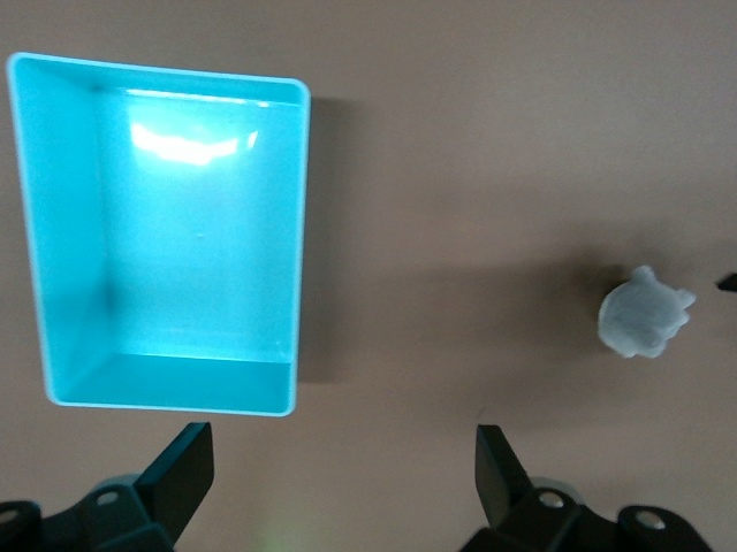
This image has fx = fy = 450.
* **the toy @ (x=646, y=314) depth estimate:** 19.3 inches
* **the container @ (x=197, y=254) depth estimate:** 19.9 inches
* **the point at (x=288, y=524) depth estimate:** 24.3 inches
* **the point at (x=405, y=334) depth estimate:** 21.6 inches
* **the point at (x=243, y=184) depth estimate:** 19.2 inches
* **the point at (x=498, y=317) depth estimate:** 21.7 inches
